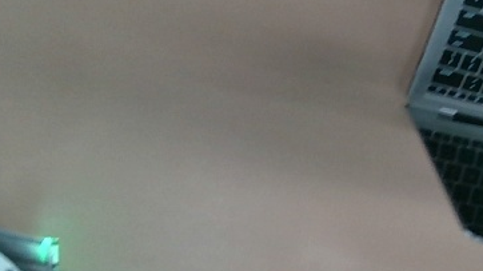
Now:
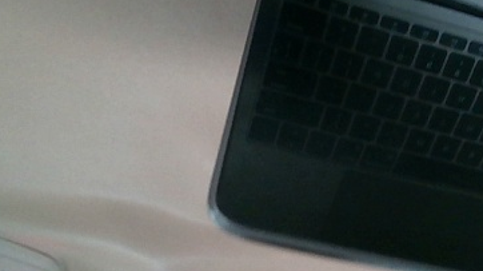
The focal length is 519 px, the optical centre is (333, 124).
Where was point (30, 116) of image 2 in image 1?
[225, 225]
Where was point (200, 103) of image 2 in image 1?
[345, 206]
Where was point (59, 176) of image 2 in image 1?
out of view
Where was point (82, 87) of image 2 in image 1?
[266, 202]
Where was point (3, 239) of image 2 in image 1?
out of view
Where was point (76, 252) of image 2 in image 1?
out of view
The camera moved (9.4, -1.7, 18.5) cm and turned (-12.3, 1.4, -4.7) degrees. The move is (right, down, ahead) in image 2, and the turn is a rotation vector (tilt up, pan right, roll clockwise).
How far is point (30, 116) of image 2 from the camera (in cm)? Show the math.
In image 1: (225, 225)
Lens distortion: small
Corrected for the turn = (225, 225) rotated by (12.3, -1.4, 4.7) degrees = (210, 103)
Parallax in x = 210 - 30 = 180 px
Pixels from centre = 210 - 333 = -123 px
Depth = (focal length · move right - pixels from centre · move ahead) / parallax = (519 · 9.4 - (-123) · 18.5) / 180 = (4878.6 - (-2275.5)) / 180 = 7154.1 / 180 = 39.7 cm
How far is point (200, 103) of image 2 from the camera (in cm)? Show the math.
In image 1: (345, 206)
Lens distortion: small
Corrected for the turn = (345, 206) rotated by (12.3, -1.4, 4.7) degrees = (330, 94)
Parallax in x = 330 - 200 = 130 px
Pixels from centre = 330 - 333 = -3 px
Depth = (focal length · move right - pixels from centre · move ahead) / parallax = (519 · 9.4 - (-3) · 18.5) / 130 = (4878.6 - (-55.5)) / 130 = 4934.1 / 130 = 38.0 cm
